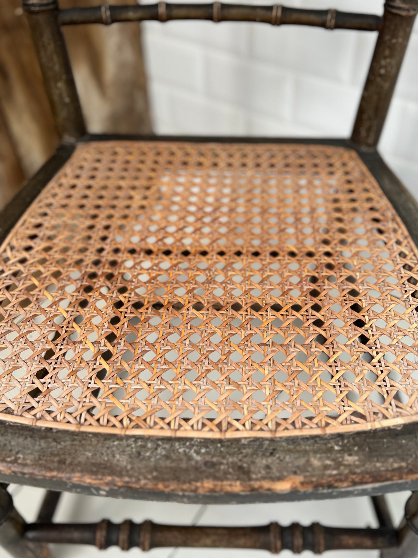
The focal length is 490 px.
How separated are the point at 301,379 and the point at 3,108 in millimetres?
649

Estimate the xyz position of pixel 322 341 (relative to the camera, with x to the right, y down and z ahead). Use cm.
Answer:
(13, 7, 54)

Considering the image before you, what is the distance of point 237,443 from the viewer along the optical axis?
39 centimetres

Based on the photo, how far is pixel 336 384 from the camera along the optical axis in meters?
0.43

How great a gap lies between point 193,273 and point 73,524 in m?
0.37

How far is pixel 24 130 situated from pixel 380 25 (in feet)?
1.95

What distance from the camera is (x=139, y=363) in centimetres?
45

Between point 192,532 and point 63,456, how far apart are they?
0.96 ft

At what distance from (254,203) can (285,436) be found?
31cm

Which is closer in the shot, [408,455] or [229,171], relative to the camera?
[408,455]

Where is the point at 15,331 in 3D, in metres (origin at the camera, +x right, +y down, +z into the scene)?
(-0.18, 0.05, 0.47)

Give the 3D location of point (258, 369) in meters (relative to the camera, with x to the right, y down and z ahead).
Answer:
(0.04, 0.08, 0.44)

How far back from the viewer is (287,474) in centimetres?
38

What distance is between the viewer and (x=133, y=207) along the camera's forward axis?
610 mm

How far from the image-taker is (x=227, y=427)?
403mm

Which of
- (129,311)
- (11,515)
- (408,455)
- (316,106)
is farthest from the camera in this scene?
(316,106)

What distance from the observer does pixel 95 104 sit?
3.18ft

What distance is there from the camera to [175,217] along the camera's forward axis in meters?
0.61

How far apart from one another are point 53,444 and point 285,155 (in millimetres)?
476

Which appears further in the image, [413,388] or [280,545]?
[280,545]

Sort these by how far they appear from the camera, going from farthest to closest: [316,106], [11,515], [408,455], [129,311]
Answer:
[316,106]
[11,515]
[129,311]
[408,455]

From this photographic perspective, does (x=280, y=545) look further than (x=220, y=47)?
No

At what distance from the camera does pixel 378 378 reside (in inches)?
17.0
